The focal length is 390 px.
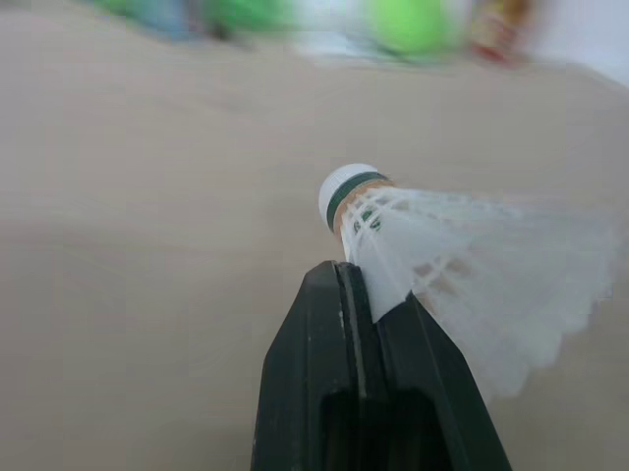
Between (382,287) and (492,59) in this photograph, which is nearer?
(382,287)

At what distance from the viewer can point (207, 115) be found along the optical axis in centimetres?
23.7

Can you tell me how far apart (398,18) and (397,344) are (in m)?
0.39

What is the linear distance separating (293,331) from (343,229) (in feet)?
0.14

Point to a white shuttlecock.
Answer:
(394, 226)

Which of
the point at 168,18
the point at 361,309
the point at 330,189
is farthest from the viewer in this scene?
the point at 168,18

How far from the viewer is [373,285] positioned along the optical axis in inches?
2.94

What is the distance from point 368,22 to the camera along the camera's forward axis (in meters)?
0.39

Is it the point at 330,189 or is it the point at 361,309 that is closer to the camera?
the point at 361,309

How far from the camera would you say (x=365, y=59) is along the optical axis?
37.4 cm

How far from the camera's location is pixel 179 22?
34.2cm

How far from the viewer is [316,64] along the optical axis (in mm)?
350

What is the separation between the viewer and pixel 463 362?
0.207 ft

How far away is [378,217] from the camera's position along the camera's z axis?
0.10 metres

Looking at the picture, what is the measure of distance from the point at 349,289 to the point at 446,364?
0.02 meters

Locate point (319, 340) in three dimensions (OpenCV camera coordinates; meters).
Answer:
(0.001, 0.017, 0.063)

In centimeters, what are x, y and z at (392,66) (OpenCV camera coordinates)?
(7.4, -16.3, 36.6)
